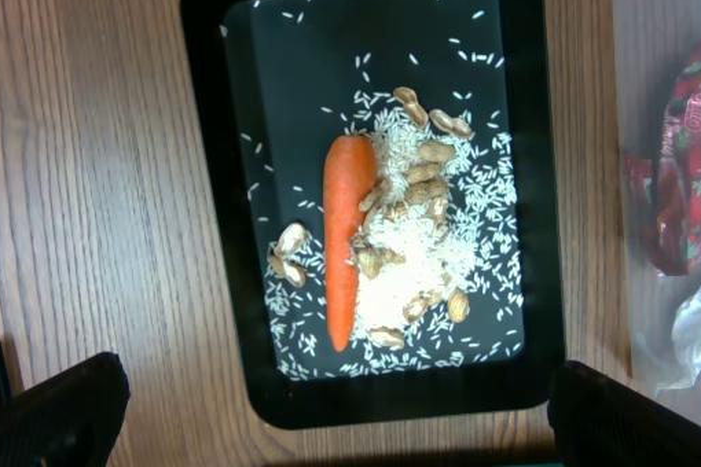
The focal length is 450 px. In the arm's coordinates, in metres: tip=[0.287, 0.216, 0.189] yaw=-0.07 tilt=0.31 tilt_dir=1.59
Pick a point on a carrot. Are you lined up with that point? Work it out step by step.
Carrot: pixel (352, 162)
Spot straight below the gripper: (346, 237)
Error right in the image ≈ 0.003 m
Error up in the image ≈ 0.043 m
Image right, in the arm's axes = (cos(yaw), sin(yaw)) = (cos(-0.07), sin(-0.07)) = (0.998, -0.070)
Image up, in the arm's axes = (-sin(yaw), cos(yaw)) = (0.070, 0.998)
Move = error right × image right + error up × image up = 0.003 × (0.998, -0.070) + 0.043 × (0.070, 0.998) = (0.006, 0.043) m
Target = tip + move = (0.287, 0.216) + (0.006, 0.043) = (0.293, 0.259) m
Distance to move = √(0.006² + 0.043²) = 0.043 m
Lined up (within 0.02 m)? 0.043 ≥ 0.02, so no
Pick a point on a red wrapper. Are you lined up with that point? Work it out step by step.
Red wrapper: pixel (675, 197)
Spot straight below the gripper: (346, 237)
Error right in the image ≈ 0.176 m
Error up in the image ≈ 0.028 m
Image right, in the arm's axes = (cos(yaw), sin(yaw)) = (cos(-0.07), sin(-0.07)) = (0.998, -0.070)
Image up, in the arm's axes = (-sin(yaw), cos(yaw)) = (0.070, 0.998)
Move = error right × image right + error up × image up = 0.176 × (0.998, -0.070) + 0.028 × (0.070, 0.998) = (0.178, 0.016) m
Target = tip + move = (0.287, 0.216) + (0.178, 0.016) = (0.465, 0.232) m
Distance to move = √(0.178² + 0.016²) = 0.179 m
Lined up (within 0.02 m)? 0.179 ≥ 0.02, so no
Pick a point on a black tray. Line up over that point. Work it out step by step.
Black tray: pixel (501, 385)
Spot straight below the gripper: (346, 237)
Error right in the image ≈ 0.101 m
Error up in the image ≈ -0.099 m
Image right, in the arm's axes = (cos(yaw), sin(yaw)) = (cos(-0.07), sin(-0.07)) = (0.998, -0.070)
Image up, in the arm's axes = (-sin(yaw), cos(yaw)) = (0.070, 0.998)
Move = error right × image right + error up × image up = 0.101 × (0.998, -0.070) + (-0.099) × (0.070, 0.998) = (0.094, -0.106) m
Target = tip + move = (0.287, 0.216) + (0.094, -0.106) = (0.381, 0.110) m
Distance to move = √(0.094² + (-0.106)²) = 0.142 m
Lined up before moving (within 0.02 m)? 0.142 ≥ 0.02, so no
